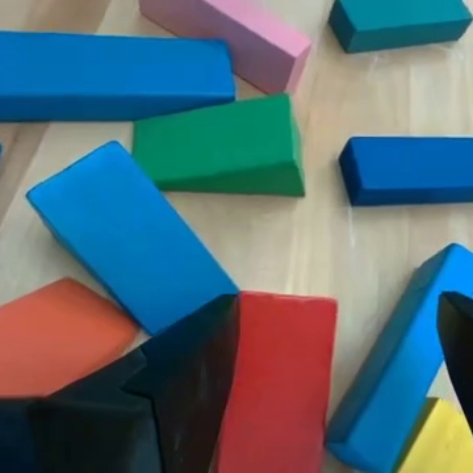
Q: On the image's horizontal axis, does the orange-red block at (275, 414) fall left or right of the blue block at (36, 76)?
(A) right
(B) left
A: A
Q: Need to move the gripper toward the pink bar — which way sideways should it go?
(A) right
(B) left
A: B
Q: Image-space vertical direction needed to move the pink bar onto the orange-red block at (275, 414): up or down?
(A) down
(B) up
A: A
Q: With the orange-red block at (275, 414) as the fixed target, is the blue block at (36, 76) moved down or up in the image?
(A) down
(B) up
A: A
